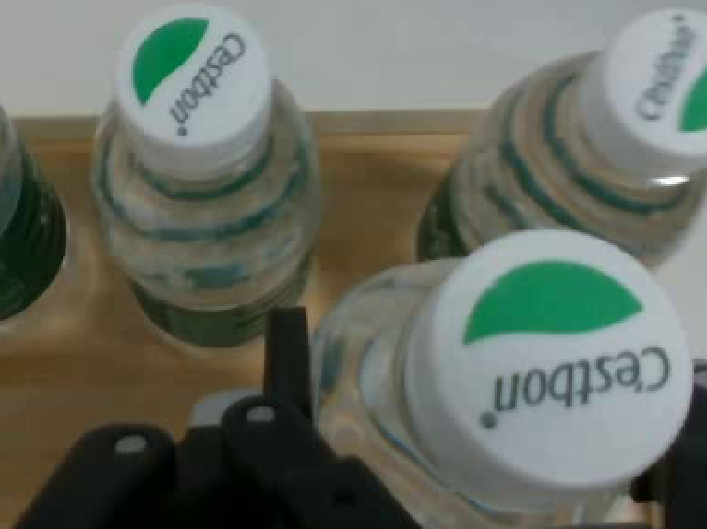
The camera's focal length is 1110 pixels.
Question: Checking: how far is pixel (429, 166) from my camera right now?
A. 224 millimeters B. 421 millimeters C. 119 millimeters
Answer: B. 421 millimeters

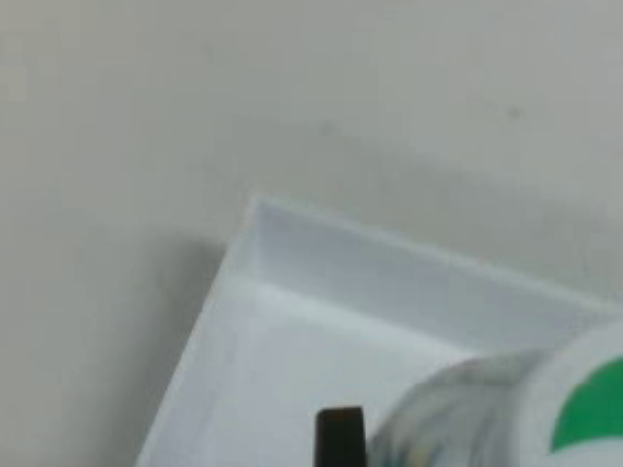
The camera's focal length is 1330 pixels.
Question: Checking: how far is pixel (269, 355) from my camera right now?
A. 539 millimeters B. 1150 millimeters C. 2451 millimeters
Answer: A. 539 millimeters

